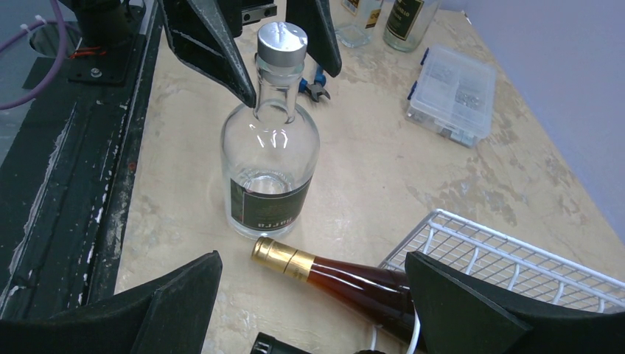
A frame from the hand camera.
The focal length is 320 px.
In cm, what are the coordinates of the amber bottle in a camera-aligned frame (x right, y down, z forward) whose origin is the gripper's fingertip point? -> (5.3, 6.8, 16.4)
